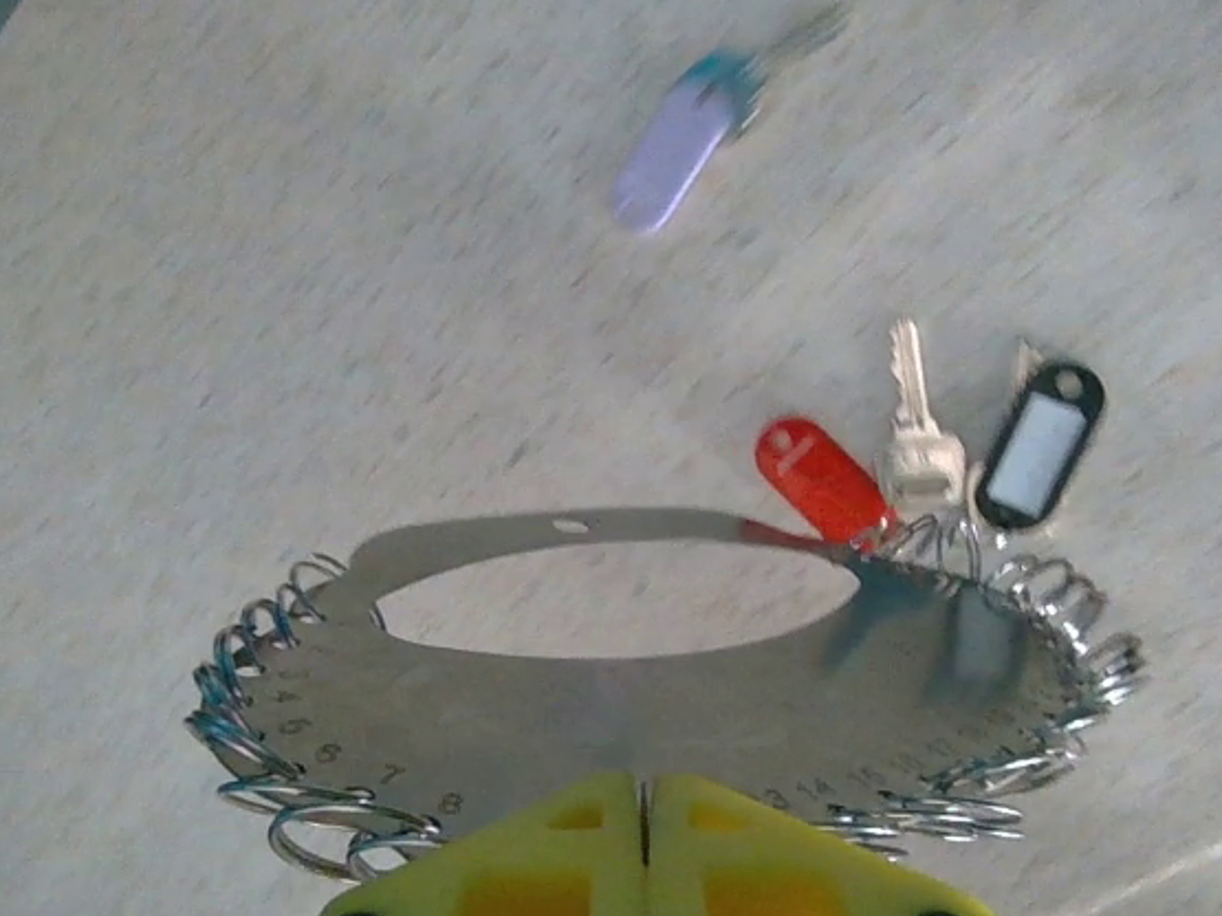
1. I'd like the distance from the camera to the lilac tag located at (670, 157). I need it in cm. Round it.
26 cm.
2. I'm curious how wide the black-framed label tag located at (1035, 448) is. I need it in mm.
21 mm.
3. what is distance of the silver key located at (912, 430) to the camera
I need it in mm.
246 mm.
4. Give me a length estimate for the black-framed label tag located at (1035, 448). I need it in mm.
49 mm.
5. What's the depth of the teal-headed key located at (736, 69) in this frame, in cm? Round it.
25 cm.
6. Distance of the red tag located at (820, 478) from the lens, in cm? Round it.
25 cm.
